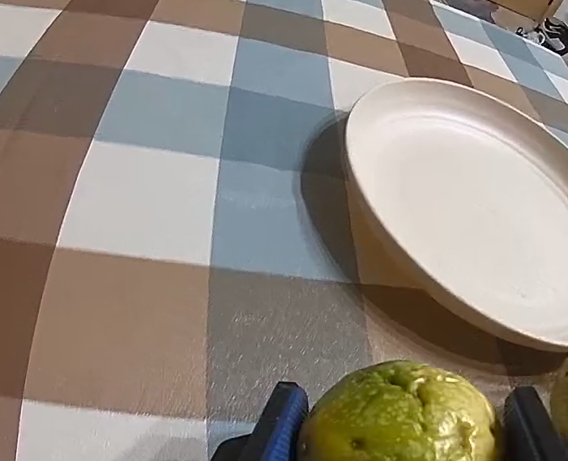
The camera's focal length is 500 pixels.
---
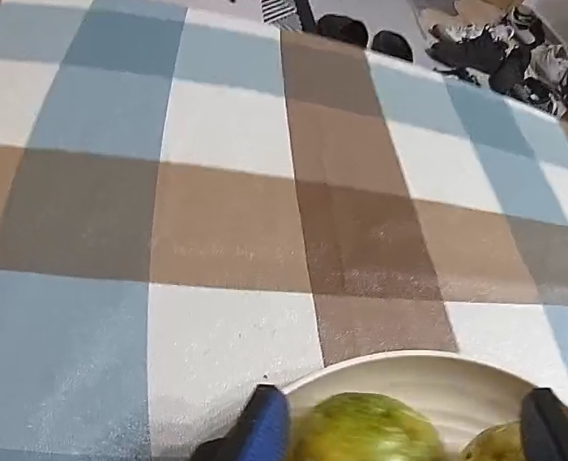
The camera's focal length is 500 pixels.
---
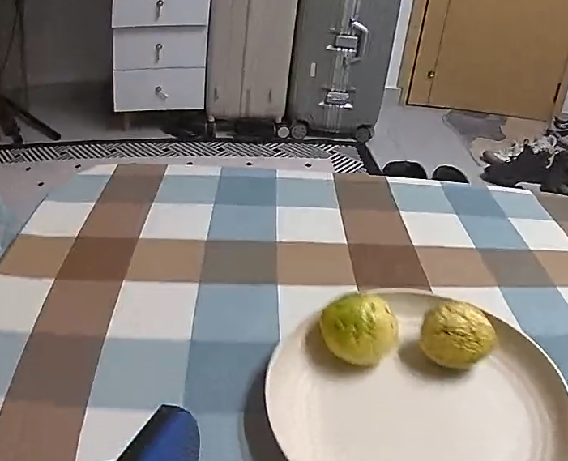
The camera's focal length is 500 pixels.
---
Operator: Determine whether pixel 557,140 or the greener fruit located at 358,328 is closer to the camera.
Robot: The greener fruit located at 358,328.
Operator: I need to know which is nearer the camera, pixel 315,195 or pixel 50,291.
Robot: Pixel 50,291.
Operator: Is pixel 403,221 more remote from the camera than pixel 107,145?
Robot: No.
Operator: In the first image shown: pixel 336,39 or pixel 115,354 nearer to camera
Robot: Pixel 115,354.
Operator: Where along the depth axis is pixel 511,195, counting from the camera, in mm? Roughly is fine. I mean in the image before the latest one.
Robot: Approx. 292 millimeters.
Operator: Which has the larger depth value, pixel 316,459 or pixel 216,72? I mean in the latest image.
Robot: Pixel 216,72.
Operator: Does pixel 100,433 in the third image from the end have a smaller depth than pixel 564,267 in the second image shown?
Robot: Yes.
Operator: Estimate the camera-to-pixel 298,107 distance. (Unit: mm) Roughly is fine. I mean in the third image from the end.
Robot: Approx. 291 millimeters.
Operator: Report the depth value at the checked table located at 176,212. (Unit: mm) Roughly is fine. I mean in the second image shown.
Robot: Approx. 205 millimeters.
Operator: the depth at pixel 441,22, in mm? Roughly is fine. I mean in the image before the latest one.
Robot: Approx. 1749 millimeters.
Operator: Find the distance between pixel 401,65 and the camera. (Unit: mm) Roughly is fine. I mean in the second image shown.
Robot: Approx. 351 millimeters.
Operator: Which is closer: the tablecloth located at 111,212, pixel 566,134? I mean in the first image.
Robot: The tablecloth located at 111,212.
